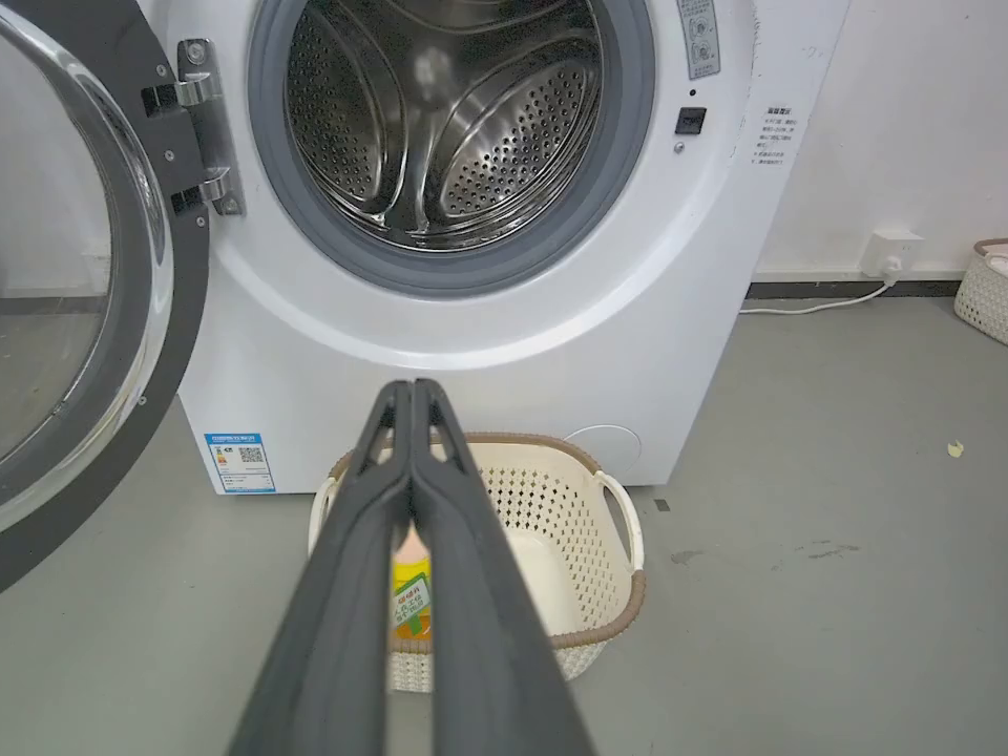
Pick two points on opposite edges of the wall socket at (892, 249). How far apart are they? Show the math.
True size ≈ 10.1 cm
Endpoints: (880, 277), (901, 230)
Apparent size = √((901 - 880)² + (277 - 230)²) = 51 px
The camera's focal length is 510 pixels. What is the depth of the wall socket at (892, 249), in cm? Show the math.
Depth = focal length · true size / apparent size = 510 · 10.1 / 51 = 101.0 cm
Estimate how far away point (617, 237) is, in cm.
49.8
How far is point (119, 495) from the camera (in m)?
0.715
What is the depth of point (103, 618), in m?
0.576
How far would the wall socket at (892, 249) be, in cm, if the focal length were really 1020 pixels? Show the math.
Depth = focal length · true size / apparent size = 1020 · 10.1 / 51 = 202.0 cm
